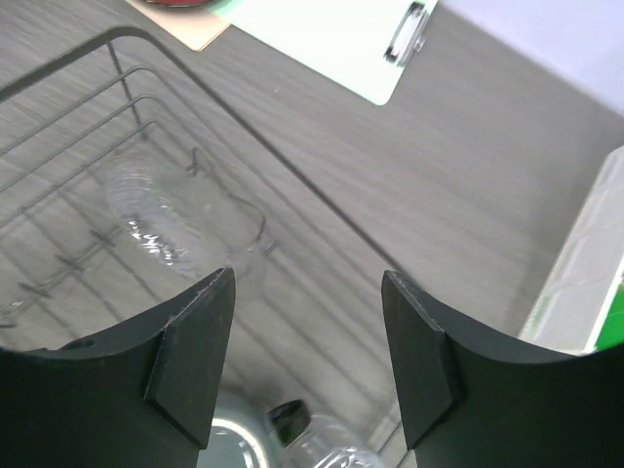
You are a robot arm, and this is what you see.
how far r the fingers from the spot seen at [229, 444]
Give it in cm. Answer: 13.3 centimetres
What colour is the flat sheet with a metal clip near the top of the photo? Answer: The flat sheet with the metal clip is white.
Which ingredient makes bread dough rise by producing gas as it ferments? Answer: Yeast
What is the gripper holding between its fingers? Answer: Nothing
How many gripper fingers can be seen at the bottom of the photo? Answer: Two
